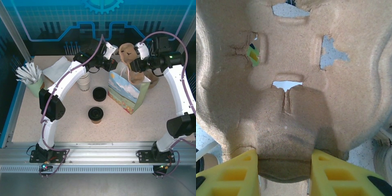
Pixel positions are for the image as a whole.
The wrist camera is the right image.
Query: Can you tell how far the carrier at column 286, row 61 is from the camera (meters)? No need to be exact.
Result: 0.11
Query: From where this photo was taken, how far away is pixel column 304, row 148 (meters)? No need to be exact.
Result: 0.08
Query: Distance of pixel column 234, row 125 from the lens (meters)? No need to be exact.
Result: 0.09
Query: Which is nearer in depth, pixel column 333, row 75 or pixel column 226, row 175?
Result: pixel column 226, row 175
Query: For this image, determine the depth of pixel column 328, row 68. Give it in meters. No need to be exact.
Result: 0.11
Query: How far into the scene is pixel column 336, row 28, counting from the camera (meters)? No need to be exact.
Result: 0.10
